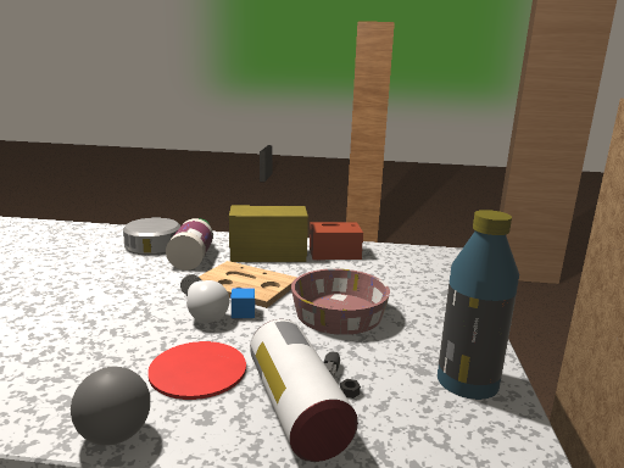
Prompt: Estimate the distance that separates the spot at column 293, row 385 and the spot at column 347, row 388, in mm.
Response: 83 millimeters

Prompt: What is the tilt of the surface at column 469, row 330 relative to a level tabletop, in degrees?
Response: 90 degrees

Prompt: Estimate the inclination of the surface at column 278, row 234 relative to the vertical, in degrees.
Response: 0 degrees

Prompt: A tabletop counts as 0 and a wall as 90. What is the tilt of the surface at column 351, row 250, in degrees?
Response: 90 degrees

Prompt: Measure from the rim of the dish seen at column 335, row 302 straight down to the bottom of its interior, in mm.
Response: 31 millimeters

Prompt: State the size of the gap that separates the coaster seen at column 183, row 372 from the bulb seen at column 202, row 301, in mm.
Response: 33 millimeters

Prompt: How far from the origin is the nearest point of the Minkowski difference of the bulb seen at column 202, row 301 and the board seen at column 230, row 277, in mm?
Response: 23 millimeters

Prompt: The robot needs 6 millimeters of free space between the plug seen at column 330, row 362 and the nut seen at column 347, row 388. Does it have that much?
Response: yes

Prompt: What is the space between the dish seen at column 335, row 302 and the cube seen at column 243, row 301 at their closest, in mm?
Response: 42 millimeters

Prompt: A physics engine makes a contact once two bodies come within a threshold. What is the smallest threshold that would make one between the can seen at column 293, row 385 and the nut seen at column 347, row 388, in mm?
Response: 21 millimeters

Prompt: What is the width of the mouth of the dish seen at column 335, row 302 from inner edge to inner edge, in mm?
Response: 107 millimeters

